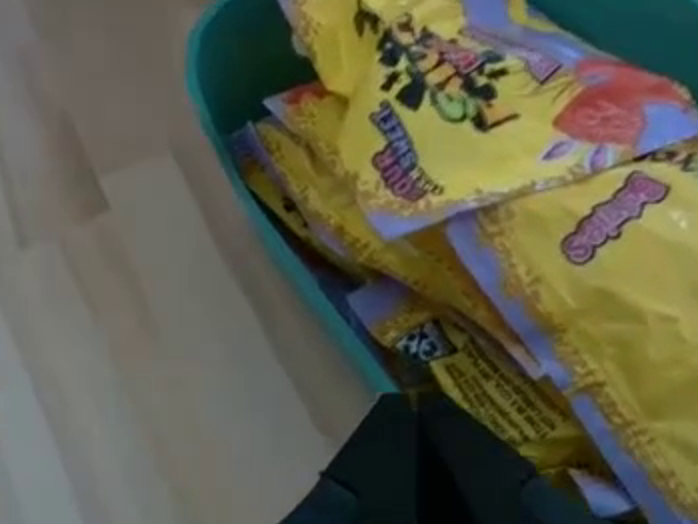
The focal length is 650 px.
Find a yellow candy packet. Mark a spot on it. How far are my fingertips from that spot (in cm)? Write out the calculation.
Where the fingertips would meet: pixel (397, 419), depth: about 10.9 cm
Yellow candy packet: pixel (517, 405), depth: about 12.7 cm
Ahead = object depth - fingertip depth = 12.7 - 10.9 = 1.8 cm
Right of the fingertips: about 2.5 cm
Down from the fingertips: about 0.0 cm
Total distance = sqrt(ahead^2 + right^2 + down^2) = sqrt(1.8^2 + 2.5^2 + 0.0^2) = 3.1 cm
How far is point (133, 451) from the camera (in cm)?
15.5
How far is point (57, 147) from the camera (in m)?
0.20
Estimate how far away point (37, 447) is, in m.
0.15
